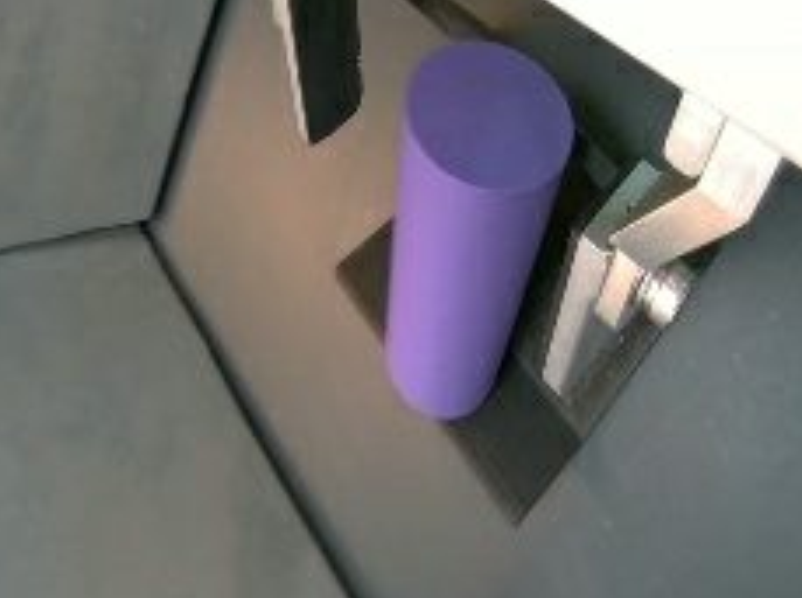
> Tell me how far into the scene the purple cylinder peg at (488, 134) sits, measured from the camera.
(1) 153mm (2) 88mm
1
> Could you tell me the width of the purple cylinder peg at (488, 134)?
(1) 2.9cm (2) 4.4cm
2
